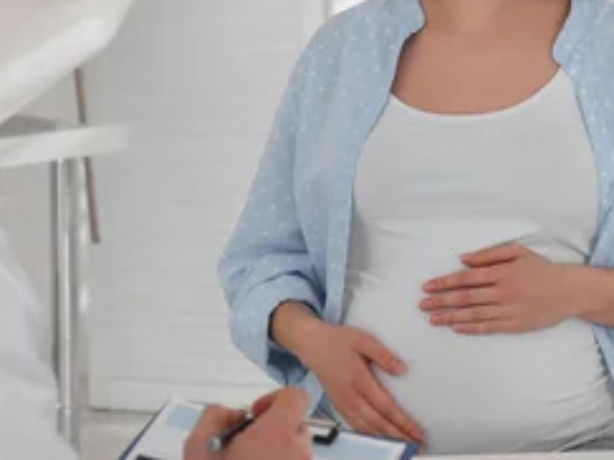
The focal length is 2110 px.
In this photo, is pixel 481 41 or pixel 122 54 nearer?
pixel 481 41

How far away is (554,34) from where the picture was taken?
2281 mm

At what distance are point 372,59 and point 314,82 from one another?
3.0 inches

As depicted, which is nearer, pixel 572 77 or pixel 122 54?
pixel 572 77

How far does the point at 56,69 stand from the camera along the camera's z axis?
11.8 feet

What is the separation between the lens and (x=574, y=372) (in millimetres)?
2160

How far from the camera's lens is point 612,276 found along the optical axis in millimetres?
2154

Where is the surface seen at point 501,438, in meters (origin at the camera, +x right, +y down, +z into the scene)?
(0.20, 0.21, 2.15)

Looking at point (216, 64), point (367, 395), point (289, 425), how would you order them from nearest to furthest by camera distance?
point (289, 425)
point (367, 395)
point (216, 64)

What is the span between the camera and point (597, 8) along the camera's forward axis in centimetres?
229

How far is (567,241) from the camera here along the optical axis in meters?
2.21

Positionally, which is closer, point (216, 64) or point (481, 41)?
point (481, 41)

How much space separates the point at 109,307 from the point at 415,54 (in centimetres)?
220

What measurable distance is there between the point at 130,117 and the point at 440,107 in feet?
7.13

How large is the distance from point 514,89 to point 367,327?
0.98 feet

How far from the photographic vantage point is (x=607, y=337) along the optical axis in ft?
7.15

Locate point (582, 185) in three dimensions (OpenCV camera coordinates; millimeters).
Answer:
(288, -46, 2205)

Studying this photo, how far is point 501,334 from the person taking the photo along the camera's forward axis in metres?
2.14

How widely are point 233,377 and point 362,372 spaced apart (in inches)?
89.5

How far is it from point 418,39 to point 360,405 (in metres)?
0.43

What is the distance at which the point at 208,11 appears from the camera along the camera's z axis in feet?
14.1

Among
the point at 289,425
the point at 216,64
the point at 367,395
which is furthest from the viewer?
the point at 216,64

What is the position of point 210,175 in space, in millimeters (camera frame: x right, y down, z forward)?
(-196, -111, 4333)
